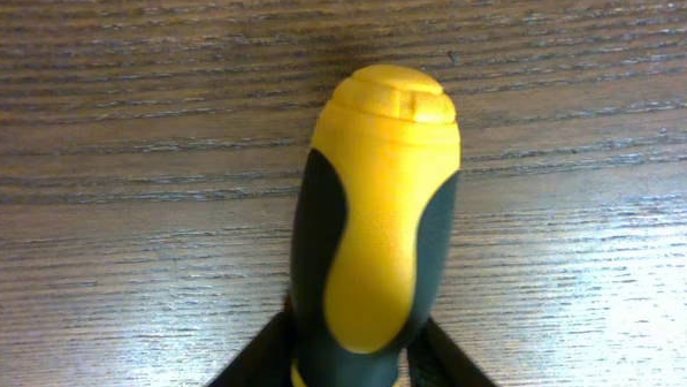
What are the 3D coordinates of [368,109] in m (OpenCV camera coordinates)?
(0.004, -0.014, 0.062)

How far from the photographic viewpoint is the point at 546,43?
77mm

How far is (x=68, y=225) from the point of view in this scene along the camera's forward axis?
9.3cm

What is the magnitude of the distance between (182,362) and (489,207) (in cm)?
9.1

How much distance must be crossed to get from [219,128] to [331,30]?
1.29 inches

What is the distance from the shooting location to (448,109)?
6.5 centimetres

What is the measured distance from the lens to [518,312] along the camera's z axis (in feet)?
0.311

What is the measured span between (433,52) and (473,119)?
0.056 ft

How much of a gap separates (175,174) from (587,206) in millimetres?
97

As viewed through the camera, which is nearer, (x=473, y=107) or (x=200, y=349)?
(x=473, y=107)

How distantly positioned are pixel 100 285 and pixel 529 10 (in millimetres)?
120

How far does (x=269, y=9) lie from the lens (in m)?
0.078

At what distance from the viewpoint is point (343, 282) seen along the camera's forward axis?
66mm

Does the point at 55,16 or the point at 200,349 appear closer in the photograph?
the point at 55,16

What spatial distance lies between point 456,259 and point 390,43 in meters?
0.053

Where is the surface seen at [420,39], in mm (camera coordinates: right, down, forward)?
(16, -32, 78)

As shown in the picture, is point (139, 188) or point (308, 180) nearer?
point (308, 180)

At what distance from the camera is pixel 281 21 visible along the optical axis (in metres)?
0.078

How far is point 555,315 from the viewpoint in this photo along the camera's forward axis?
0.094m

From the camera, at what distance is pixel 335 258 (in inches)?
2.58

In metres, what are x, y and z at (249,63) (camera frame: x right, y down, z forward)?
(-0.020, -0.028, 0.081)
